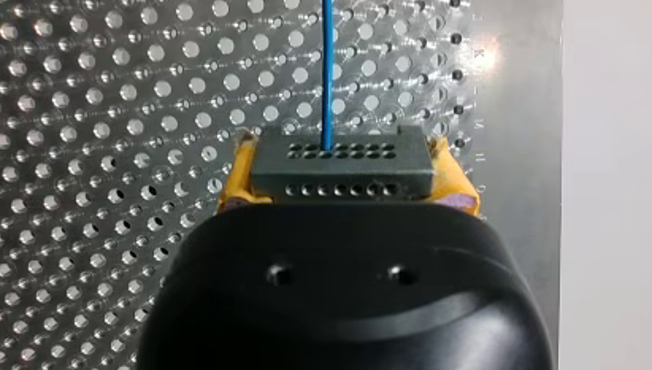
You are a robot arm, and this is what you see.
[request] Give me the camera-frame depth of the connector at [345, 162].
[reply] 12.0 cm.
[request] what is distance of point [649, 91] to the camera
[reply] 29.6 cm.
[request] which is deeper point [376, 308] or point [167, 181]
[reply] Point [167, 181].
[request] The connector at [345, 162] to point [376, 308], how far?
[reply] 5.4 cm.
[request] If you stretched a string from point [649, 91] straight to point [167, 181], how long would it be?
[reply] 30.3 cm.
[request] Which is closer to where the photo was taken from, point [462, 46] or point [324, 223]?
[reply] Point [324, 223].
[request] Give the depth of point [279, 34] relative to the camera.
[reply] 27.3 cm.
